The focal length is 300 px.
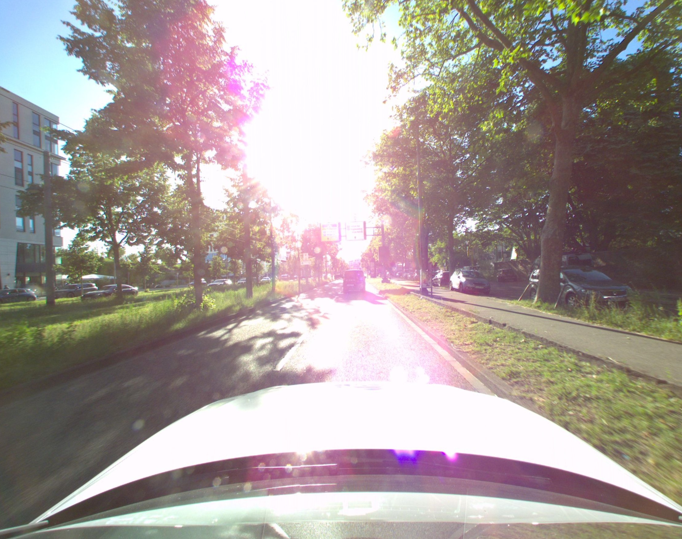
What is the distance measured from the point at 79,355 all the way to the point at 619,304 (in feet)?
38.1

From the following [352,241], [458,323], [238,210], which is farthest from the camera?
[352,241]

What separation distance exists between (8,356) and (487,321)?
355 inches

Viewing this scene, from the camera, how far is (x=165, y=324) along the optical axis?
26.5 feet

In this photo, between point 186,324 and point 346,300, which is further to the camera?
point 346,300

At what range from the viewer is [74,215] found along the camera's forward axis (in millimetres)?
20849

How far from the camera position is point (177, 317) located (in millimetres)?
9401

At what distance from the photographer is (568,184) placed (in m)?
9.19

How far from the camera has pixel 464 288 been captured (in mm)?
17863

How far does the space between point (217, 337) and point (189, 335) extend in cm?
98

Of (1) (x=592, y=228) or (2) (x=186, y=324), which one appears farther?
(1) (x=592, y=228)

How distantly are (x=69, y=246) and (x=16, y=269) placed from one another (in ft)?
46.4

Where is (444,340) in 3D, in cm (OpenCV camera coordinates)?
(216, 145, 606)

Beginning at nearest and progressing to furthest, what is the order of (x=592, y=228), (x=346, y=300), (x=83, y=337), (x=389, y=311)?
(x=83, y=337) → (x=389, y=311) → (x=346, y=300) → (x=592, y=228)

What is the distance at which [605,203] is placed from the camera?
22927 mm

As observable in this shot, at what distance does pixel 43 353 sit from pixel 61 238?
2089 inches

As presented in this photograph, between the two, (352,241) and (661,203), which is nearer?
(661,203)

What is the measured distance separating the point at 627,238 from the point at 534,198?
24025mm

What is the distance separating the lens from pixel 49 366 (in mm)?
4688

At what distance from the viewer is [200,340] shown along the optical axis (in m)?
7.31

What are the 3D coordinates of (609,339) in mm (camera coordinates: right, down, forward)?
(4812, 1230, 5092)

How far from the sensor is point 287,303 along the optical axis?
15.6 m

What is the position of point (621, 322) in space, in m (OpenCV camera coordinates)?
(6.14, 1.15, 6.21)
